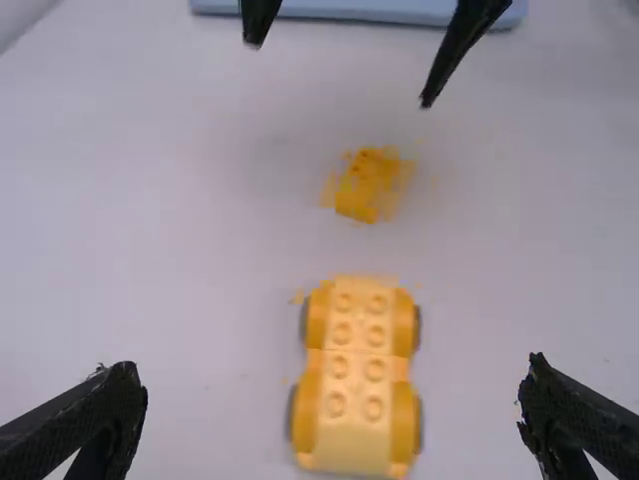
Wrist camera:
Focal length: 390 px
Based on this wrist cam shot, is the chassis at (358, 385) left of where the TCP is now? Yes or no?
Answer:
no
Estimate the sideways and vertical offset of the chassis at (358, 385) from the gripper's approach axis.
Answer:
0.013m right; 0.057m down.
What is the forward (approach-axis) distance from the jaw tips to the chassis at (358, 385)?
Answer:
Approx. 0.055m.
